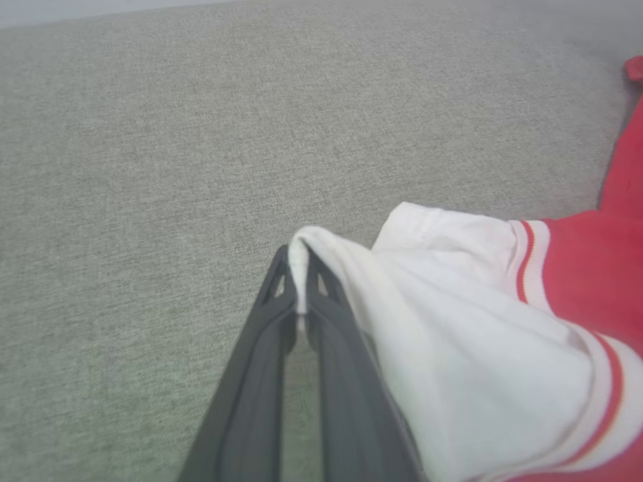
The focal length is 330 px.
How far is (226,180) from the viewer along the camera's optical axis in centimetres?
17.1

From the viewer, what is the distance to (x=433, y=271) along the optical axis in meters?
0.129

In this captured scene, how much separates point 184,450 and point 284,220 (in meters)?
0.100

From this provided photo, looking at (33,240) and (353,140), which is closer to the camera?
(33,240)

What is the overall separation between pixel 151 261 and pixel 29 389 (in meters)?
0.063

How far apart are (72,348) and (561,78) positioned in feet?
1.153

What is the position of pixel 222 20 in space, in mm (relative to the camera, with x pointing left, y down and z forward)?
(85, -191, 272)

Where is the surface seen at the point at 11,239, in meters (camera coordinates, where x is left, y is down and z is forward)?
(0.144, 0.000, 0.145)

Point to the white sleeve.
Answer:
(457, 335)

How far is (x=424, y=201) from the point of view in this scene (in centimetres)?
17.4

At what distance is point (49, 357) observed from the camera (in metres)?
0.122

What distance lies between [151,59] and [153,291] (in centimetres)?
19.0

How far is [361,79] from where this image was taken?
22.7 cm

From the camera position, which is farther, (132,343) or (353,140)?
(353,140)

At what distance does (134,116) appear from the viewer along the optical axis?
7.62 inches

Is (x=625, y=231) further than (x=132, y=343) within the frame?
Yes

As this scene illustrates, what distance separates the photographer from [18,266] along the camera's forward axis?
0.138 m

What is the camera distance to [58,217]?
15.2 centimetres
